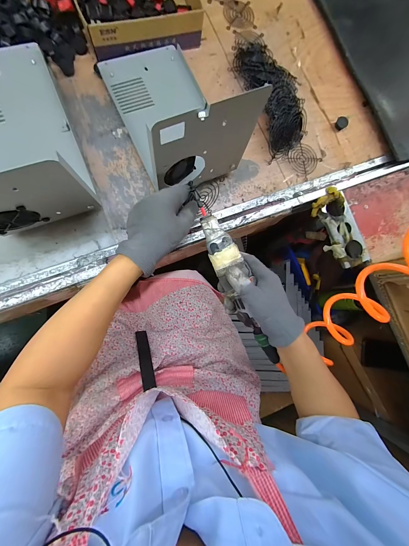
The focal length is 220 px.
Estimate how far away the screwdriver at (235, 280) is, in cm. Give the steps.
Edge pixels: (205, 206), (267, 357)
Real span parallel to the image plane ≈ 23.1 cm
Span in the image = √((267 − 205)² + (357 − 206)²) = 163 px
Depth = focal length × real span / span in the image = 220 × 23.1 / 163 = 31.2 cm
